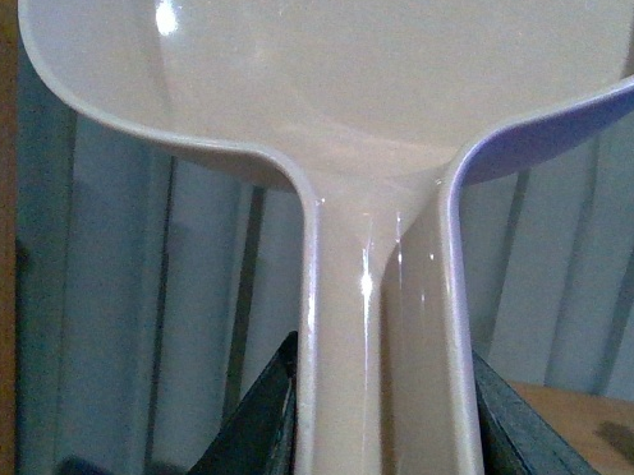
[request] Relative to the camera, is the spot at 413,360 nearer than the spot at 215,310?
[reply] yes
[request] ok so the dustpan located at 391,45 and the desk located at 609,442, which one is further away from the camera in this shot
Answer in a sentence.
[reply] Of the dustpan located at 391,45 and the desk located at 609,442, the one farther from the camera is the desk.
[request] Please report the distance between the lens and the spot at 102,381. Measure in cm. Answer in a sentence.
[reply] Measured from the camera, the spot at 102,381 is 79.2 centimetres away.
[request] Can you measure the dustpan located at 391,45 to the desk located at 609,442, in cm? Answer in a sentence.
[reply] The real-world distance between the dustpan located at 391,45 and the desk located at 609,442 is approximately 68.7 centimetres.
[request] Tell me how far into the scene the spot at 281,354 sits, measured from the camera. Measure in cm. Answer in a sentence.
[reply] The distance between the lens and the spot at 281,354 is 9.1 centimetres.
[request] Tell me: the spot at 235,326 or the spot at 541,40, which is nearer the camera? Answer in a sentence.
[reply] Of the spot at 235,326 and the spot at 541,40, the shallower in depth is the spot at 541,40.
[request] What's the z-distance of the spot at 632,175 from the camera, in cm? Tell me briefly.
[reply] The camera depth at the spot at 632,175 is 70.3 centimetres.
